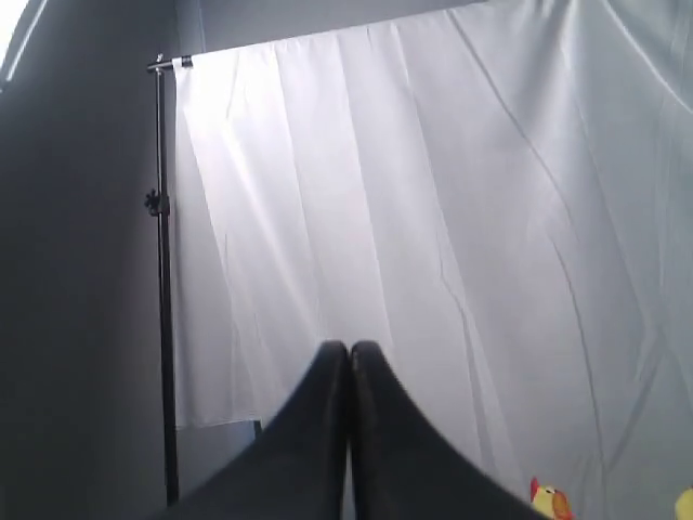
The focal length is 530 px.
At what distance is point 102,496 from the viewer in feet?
3.052

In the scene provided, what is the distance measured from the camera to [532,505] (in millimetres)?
657

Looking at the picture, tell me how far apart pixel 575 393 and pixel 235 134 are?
730mm

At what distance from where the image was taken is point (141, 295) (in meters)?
1.017

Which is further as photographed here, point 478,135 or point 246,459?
point 478,135

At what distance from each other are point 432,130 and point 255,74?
14.01 inches

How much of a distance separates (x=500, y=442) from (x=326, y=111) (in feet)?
2.053

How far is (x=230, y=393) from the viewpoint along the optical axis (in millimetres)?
972

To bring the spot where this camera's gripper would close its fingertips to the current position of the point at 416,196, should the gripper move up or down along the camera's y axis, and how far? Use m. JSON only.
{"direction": "up", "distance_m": 0.098}

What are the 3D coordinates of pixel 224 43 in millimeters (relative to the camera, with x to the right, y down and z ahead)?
(-268, -428, 1197)

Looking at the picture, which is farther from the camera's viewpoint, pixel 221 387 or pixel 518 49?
pixel 221 387

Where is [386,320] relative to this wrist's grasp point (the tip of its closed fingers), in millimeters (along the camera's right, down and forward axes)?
(67, 109, 771)

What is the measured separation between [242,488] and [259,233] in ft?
3.041

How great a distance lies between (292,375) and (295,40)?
612 millimetres

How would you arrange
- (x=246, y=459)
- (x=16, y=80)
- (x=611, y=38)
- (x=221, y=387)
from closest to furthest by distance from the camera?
(x=246, y=459) < (x=16, y=80) < (x=611, y=38) < (x=221, y=387)

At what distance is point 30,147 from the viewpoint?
823mm

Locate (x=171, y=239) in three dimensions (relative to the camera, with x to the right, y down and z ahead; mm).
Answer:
(-328, 8, 1013)

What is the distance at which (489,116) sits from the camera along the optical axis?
899 millimetres

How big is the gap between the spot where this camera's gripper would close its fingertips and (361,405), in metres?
0.030

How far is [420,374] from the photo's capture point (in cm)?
86.8

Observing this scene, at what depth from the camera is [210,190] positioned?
101.1cm

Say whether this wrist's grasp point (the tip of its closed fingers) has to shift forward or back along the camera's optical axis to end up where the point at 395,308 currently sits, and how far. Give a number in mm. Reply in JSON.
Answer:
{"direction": "forward", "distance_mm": 769}

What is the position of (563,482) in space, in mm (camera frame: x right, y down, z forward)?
(331, 374, 817)

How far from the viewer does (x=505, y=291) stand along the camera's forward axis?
0.859 metres

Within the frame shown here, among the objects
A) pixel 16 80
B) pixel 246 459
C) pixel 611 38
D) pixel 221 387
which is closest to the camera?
pixel 246 459

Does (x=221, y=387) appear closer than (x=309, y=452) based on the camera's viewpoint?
No

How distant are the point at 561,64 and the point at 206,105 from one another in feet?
2.096
